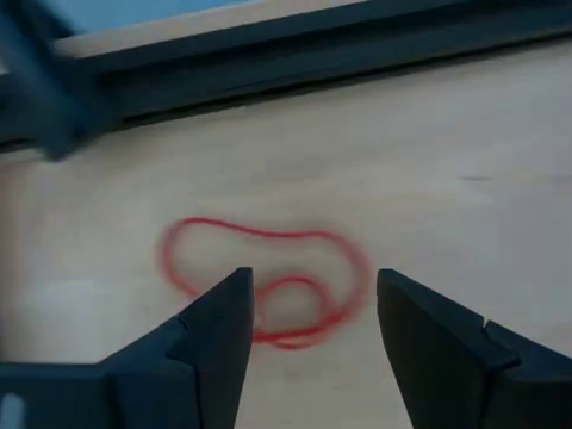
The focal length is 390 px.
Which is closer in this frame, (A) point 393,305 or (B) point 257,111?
(A) point 393,305

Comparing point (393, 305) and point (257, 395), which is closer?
point (393, 305)

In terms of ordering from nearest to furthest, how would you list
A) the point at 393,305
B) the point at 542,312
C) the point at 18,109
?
the point at 393,305 < the point at 18,109 < the point at 542,312

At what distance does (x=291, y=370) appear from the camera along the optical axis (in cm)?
13.6

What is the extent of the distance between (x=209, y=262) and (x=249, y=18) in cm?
8.4

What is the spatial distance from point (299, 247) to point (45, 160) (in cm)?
9.7

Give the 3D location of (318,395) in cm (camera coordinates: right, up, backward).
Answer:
(1.1, -6.4, -13.6)

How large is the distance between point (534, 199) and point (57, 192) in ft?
0.56

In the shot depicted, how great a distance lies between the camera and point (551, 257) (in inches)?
5.43

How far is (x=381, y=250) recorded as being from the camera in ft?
0.45

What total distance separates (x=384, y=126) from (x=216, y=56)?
0.205 feet

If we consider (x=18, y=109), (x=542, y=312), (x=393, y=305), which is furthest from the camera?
(x=542, y=312)

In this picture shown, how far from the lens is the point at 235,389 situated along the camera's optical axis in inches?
3.26

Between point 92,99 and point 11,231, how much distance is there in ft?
0.19

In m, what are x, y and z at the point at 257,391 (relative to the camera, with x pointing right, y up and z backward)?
(-0.010, -0.063, -0.135)

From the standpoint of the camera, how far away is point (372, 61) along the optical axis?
0.424 feet

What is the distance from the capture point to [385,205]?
13.7 cm

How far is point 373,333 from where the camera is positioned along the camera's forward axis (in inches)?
5.37

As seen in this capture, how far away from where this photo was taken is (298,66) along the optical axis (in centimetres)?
12.8

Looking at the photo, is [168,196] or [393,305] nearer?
[393,305]

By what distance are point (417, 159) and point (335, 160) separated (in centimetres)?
2.9

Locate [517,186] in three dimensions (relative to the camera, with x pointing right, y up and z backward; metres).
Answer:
(0.081, 0.010, -0.138)

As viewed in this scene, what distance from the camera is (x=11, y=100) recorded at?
4.65 inches
